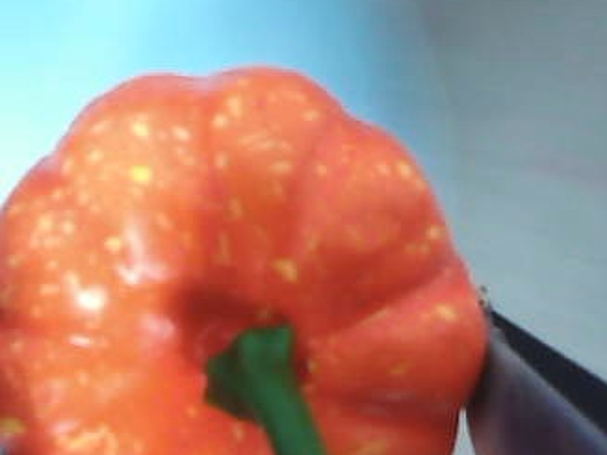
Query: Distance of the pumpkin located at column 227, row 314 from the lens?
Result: That's 10.5 centimeters.
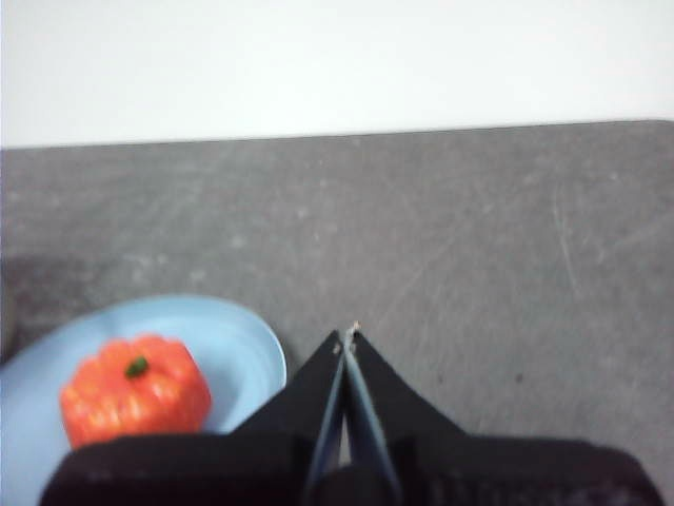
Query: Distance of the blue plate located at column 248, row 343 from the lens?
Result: That's 35.6 centimeters.
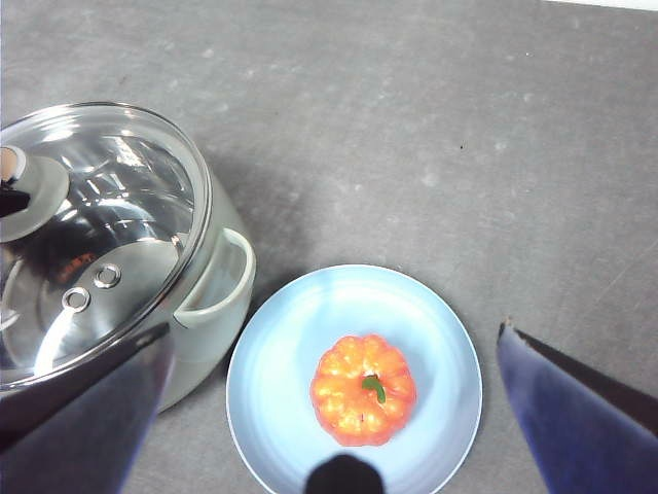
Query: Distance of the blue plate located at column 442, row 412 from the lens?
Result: That's 36.5 centimeters.
